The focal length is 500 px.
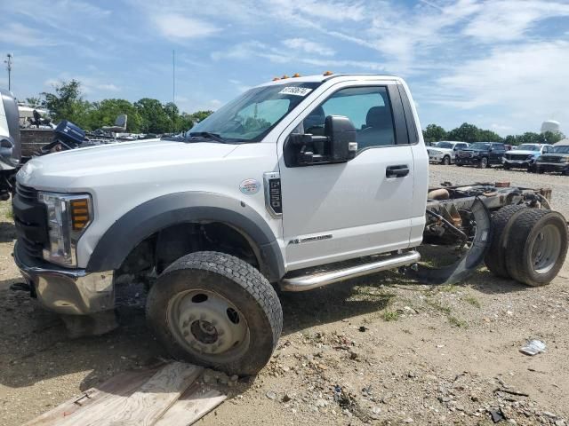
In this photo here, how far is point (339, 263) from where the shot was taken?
167 inches

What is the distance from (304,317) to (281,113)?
1.80m

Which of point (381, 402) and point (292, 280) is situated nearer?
point (381, 402)

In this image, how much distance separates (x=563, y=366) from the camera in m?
3.66

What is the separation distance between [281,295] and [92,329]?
1.93m

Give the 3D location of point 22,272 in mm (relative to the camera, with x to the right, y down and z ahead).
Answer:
(-1780, 408, 3406)

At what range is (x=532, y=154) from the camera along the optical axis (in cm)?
2775

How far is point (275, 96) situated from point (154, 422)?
266 centimetres

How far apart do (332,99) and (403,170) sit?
85 centimetres

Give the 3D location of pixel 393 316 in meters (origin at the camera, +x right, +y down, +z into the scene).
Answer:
(0.97, 0.92, 4.46)

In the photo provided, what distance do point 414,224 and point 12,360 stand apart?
3343 mm

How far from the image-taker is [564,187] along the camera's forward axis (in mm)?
17922

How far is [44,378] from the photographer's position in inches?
129

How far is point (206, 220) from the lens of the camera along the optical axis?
11.0 ft

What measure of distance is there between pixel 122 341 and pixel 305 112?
2250mm

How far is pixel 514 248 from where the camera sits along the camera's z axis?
5.24 m

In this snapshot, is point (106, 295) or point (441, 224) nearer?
point (106, 295)

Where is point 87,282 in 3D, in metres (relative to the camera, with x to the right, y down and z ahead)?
(-1.21, 0.43, 3.09)

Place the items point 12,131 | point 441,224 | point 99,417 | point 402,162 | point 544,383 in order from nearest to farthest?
point 99,417, point 544,383, point 402,162, point 441,224, point 12,131

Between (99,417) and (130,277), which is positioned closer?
(99,417)

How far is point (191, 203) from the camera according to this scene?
3.24 meters

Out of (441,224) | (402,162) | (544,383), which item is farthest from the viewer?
(441,224)

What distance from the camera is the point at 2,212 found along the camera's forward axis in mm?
8867
